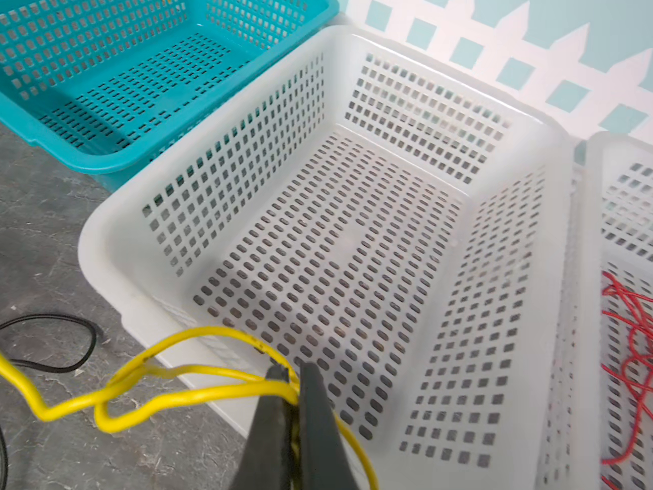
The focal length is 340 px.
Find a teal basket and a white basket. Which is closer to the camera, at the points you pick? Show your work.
Teal basket: pixel (103, 52), depth ~ 43.2 cm
White basket: pixel (351, 216), depth ~ 35.2 cm
Compare the depths: 35.2 < 43.2
Closer: white basket
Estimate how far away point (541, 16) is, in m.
0.361
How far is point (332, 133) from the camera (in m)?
0.422
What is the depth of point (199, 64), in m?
0.477
